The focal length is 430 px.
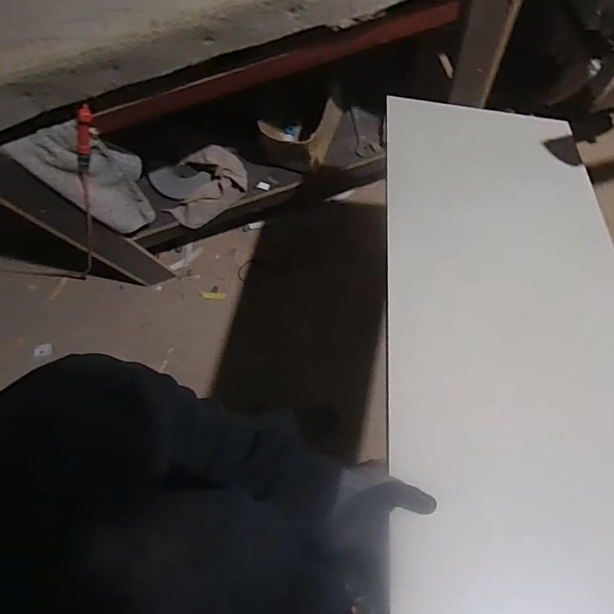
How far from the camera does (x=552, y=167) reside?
779 mm

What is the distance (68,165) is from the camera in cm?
95.6

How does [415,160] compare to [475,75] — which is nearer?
[415,160]

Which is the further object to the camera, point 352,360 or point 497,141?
point 352,360

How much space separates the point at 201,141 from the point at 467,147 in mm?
880

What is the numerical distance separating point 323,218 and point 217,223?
38.4cm

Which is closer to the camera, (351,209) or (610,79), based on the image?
(610,79)

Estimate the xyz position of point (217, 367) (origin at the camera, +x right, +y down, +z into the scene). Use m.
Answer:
(-0.298, 0.206, 1.544)

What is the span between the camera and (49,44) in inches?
27.92

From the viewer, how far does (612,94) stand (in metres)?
1.236

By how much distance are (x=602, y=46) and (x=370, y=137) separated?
63.1cm

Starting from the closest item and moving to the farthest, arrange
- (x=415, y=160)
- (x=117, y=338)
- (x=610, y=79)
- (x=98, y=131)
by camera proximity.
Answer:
1. (x=415, y=160)
2. (x=98, y=131)
3. (x=610, y=79)
4. (x=117, y=338)

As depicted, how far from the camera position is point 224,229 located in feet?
5.241

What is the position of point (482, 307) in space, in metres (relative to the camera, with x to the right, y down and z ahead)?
(0.277, 0.001, 0.657)

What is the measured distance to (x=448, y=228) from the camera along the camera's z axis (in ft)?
2.349

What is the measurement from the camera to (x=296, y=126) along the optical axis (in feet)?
4.262

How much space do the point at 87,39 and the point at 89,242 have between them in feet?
1.922

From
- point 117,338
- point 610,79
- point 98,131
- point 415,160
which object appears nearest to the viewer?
point 415,160

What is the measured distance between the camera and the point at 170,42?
0.732 meters

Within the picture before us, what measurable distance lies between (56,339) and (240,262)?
665 mm

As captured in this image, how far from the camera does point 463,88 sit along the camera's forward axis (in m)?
1.021

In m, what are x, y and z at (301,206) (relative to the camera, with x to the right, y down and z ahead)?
(-0.012, -0.371, 1.602)

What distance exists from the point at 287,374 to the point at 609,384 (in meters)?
1.174
